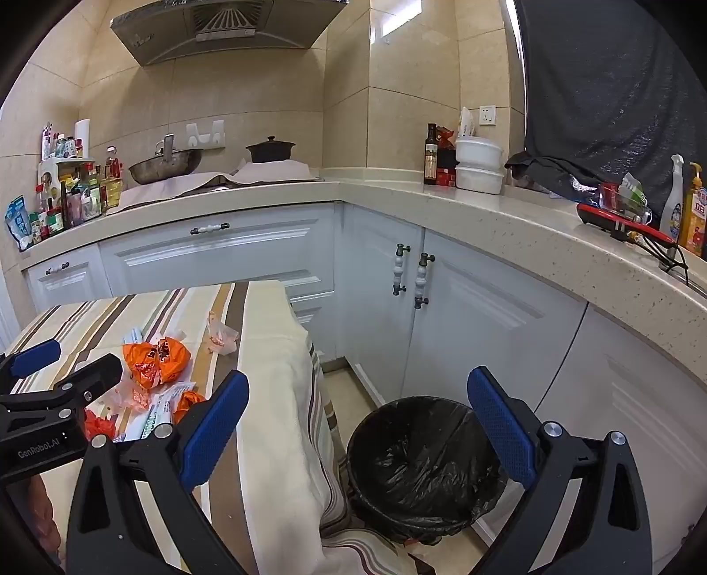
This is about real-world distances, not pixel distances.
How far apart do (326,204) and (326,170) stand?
0.467 m

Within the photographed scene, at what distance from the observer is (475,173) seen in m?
0.771

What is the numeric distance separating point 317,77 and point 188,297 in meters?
1.255

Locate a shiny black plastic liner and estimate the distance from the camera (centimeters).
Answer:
[420, 465], 43.3 centimeters

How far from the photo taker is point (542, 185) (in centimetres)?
65.6

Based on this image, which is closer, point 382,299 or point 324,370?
point 382,299

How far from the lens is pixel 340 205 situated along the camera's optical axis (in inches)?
32.38

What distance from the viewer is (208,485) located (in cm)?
16.0

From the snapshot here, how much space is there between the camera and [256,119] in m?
1.014

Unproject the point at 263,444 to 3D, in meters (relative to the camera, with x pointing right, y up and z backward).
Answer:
(-0.084, -0.132, -0.208)

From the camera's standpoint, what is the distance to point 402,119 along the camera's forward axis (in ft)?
2.740

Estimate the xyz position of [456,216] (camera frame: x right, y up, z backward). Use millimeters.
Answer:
(152, 125, -387)

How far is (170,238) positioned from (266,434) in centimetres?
67.6

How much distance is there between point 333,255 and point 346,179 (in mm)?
311

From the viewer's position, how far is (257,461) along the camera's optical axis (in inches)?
7.51

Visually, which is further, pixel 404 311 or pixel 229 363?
pixel 404 311

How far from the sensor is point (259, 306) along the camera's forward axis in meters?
0.437

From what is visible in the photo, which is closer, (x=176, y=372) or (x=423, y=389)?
(x=176, y=372)
